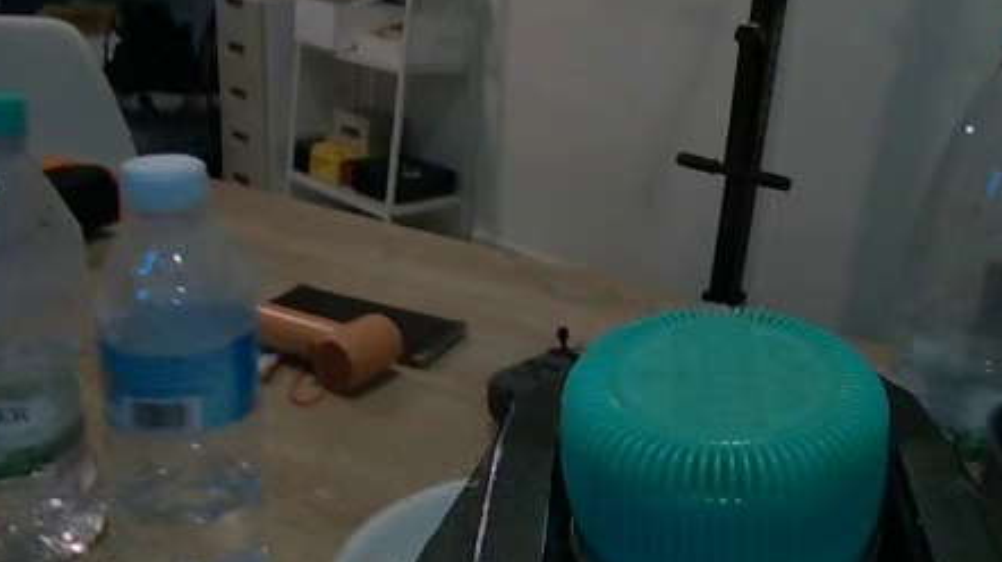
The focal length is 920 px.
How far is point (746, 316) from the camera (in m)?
0.090
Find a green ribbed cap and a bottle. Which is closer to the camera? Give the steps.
Green ribbed cap: pixel (726, 431), depth ≈ 7.0 cm
Bottle: pixel (177, 291), depth ≈ 33.8 cm
Depths: 7.0 < 33.8
Answer: green ribbed cap
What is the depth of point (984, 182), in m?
0.431
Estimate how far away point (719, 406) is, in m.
0.073
